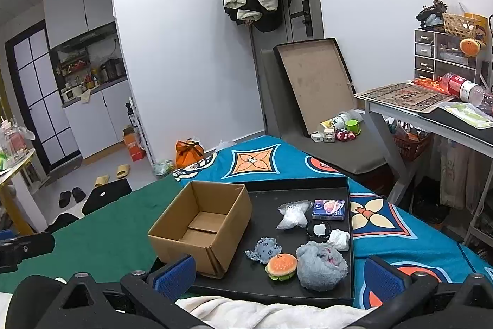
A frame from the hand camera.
Question: How wide does the grey-blue plush toy near (323,267) measure?
Answer: Roughly 8.3 cm

Question: The brown cardboard box near (204,224) and the grey-blue plush toy near (323,267): which is further from the camera?
Answer: The brown cardboard box

Question: Estimate, in the real 3D scene, the distance from the green cloth near (108,245) to the black tray near (245,281).
Answer: Roughly 43.0 cm

Question: Between the green cloth near (108,245) and the black tray near (245,281), which is at greater depth?
Answer: The green cloth

